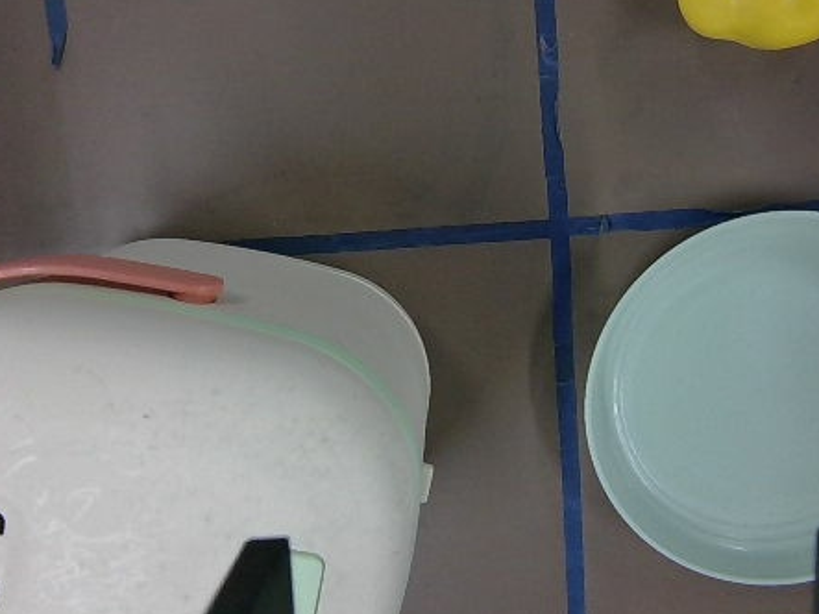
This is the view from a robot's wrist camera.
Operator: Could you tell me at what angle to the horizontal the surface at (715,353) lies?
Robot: About 5°
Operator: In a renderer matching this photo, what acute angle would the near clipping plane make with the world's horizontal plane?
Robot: About 16°
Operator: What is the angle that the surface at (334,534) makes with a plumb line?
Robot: About 77°
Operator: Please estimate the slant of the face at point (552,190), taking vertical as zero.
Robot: About 90°
